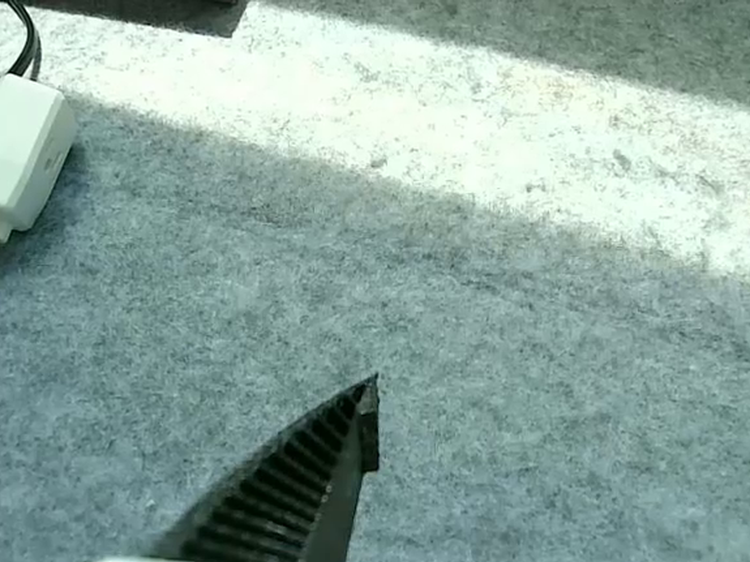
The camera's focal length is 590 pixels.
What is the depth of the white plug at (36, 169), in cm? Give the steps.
Physical size ≈ 4.7 cm
Edges: (36, 84), (36, 219)
Size in the image = 219 - 84 = 135 px
Depth = focal length · physical size / size in the image = 590 · 4.7 / 135 = 20.5 cm
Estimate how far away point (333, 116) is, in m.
0.242
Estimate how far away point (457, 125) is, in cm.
24.2
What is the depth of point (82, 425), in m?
0.188
